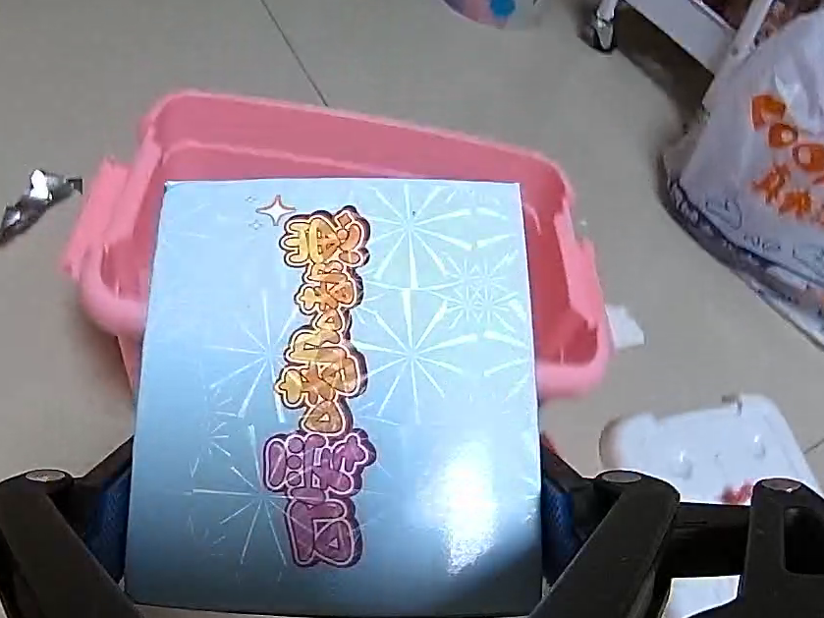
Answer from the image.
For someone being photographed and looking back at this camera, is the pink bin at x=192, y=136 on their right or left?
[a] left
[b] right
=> b
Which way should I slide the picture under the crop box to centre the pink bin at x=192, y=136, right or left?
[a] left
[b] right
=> b
